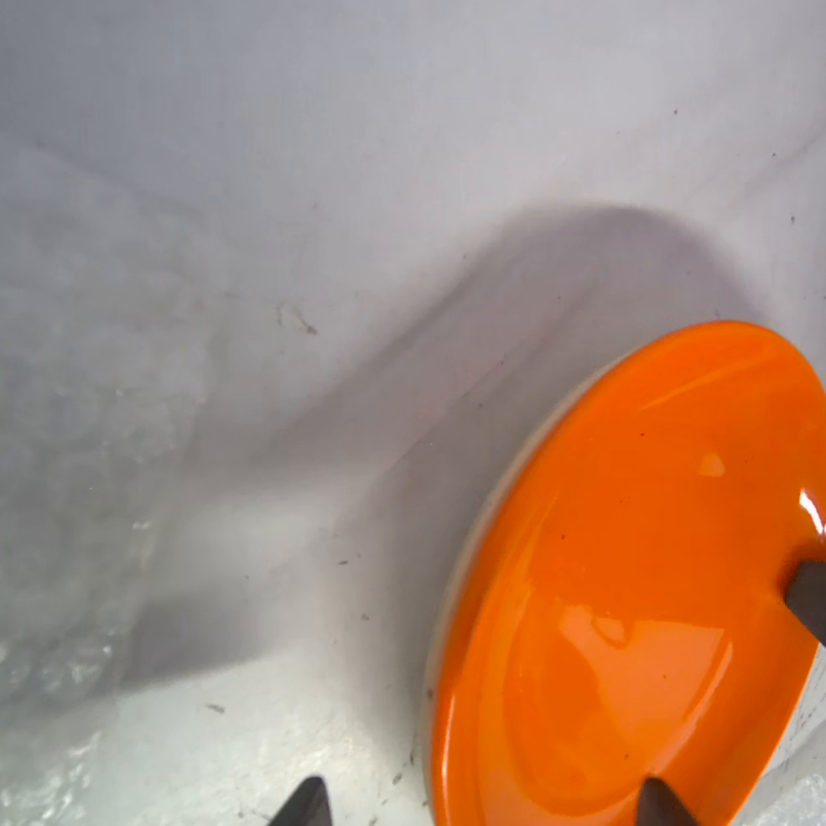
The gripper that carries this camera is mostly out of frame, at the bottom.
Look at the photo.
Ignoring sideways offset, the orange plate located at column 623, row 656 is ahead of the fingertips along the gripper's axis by 0.054 metres.
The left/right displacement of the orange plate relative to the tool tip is 0.034 metres right.
